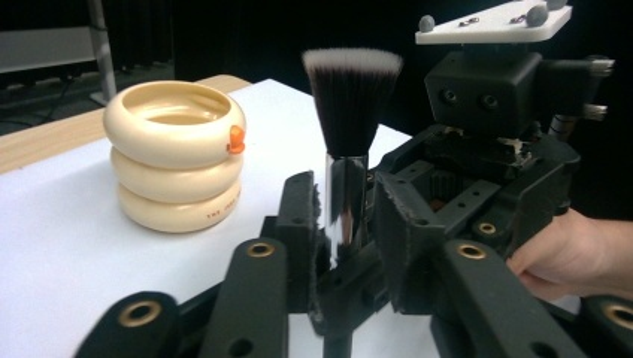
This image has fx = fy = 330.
For this image, determine the depth of the spot at pixel x=36, y=41.
51.8in.
How far is the spot at pixel x=500, y=185 from me, looking through this camera?
5.4in.
What margin of depth does the spot at pixel x=176, y=158 have over the spot at pixel x=529, y=233?
3.5in.
What's the depth of the spot at pixel x=471, y=169 in this frame?
5.8in.
Is the spot at pixel x=557, y=240 more distant from the camera than 4in? Return a boolean.
True
Tell me how far into the scene the spot at pixel x=496, y=33 sits, measured from the camera.
5.1in.
Measure the straight-line distance from the spot at pixel x=557, y=240 to the spot at pixel x=529, y=233.
1.0in.
